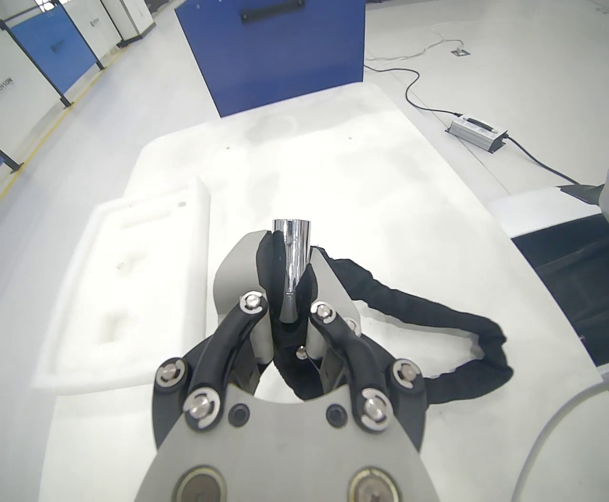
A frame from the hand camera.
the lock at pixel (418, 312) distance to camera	23.1 cm.
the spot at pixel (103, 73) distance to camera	352.8 cm.
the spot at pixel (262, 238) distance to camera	10.9 cm.
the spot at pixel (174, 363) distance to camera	7.4 cm.
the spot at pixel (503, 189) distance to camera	101.0 cm.
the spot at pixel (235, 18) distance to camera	46.0 cm.
